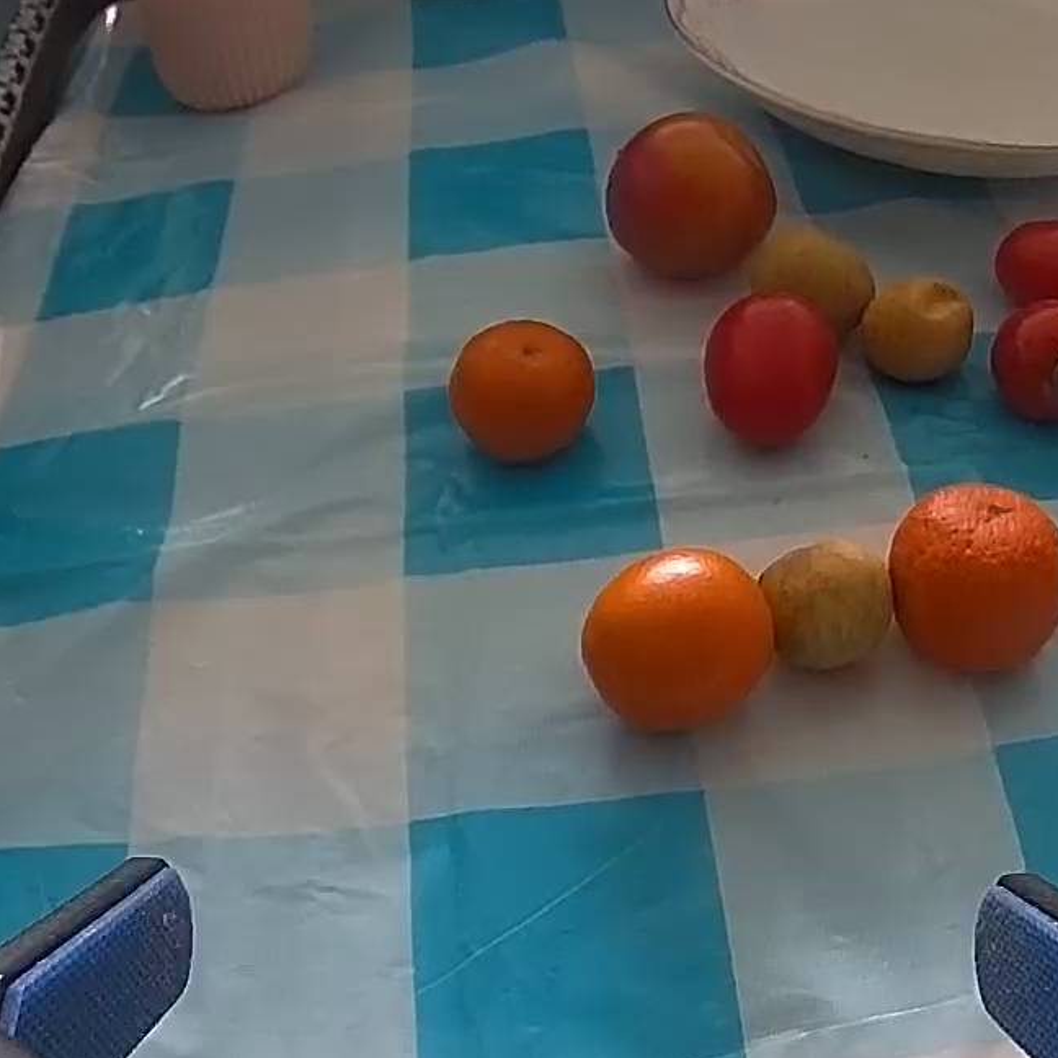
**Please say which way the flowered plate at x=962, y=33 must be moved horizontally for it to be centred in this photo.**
left

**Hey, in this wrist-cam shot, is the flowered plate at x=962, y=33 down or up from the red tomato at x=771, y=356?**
up

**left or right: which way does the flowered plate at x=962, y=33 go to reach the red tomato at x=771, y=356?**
left

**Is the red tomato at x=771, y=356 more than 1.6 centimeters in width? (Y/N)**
Y

